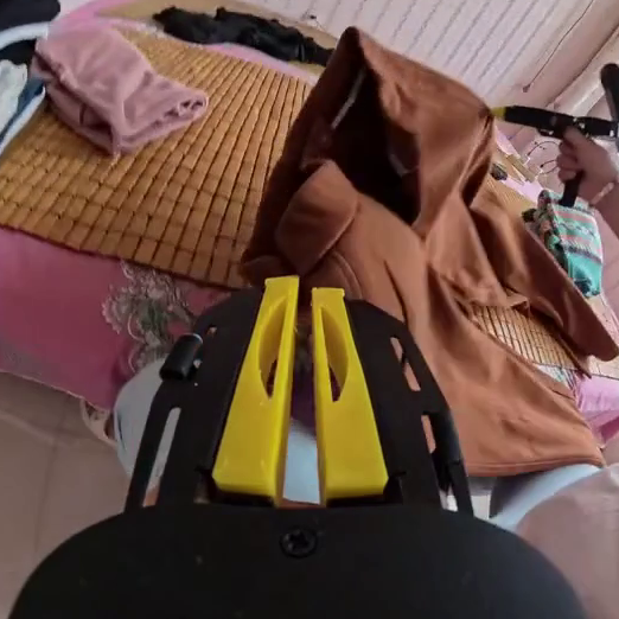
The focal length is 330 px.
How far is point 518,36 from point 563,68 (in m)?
0.449

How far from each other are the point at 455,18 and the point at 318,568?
237.4cm

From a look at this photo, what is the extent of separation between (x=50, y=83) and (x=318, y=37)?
153.8cm

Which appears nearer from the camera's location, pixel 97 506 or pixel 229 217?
pixel 229 217

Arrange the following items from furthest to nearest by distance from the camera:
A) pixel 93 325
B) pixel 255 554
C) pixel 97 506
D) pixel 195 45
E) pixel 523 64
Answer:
pixel 523 64 → pixel 195 45 → pixel 97 506 → pixel 93 325 → pixel 255 554

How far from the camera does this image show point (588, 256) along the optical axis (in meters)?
0.834

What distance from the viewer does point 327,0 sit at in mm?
1372

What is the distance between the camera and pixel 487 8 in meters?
1.291

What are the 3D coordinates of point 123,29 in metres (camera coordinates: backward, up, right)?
(-0.703, 0.853, -0.586)

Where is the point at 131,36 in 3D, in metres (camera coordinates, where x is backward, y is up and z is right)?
(-0.691, 0.796, -0.538)

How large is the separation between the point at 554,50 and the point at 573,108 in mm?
424

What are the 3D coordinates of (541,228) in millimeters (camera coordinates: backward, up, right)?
(-878, 241, 731)

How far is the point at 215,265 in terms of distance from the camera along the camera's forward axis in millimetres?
414

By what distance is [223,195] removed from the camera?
0.483m

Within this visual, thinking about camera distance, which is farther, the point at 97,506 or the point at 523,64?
the point at 523,64

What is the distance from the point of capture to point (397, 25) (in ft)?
4.832

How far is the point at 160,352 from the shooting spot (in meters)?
0.345

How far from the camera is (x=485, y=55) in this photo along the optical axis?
1.554 meters

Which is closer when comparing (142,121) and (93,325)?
(93,325)

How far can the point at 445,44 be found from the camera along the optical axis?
1540 mm

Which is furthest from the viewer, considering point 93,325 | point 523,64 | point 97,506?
point 523,64

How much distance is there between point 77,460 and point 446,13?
8.458 feet

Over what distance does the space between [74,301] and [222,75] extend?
0.724 m
